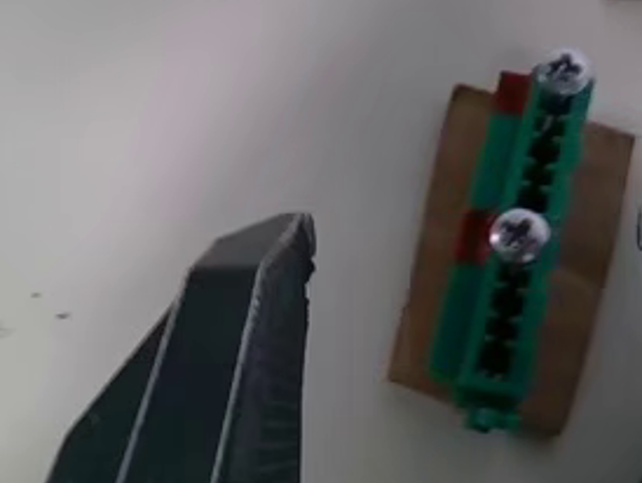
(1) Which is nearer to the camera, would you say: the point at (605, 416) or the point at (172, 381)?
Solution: the point at (172, 381)
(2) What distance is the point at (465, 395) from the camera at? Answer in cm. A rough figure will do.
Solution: 12 cm
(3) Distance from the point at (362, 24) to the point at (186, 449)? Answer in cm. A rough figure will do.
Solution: 9 cm
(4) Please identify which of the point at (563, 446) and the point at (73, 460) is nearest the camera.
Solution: the point at (73, 460)
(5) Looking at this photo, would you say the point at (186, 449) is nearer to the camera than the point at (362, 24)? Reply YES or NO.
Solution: YES
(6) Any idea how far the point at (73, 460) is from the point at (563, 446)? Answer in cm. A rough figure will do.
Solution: 7 cm
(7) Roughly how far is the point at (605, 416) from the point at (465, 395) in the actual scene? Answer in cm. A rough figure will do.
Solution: 2 cm
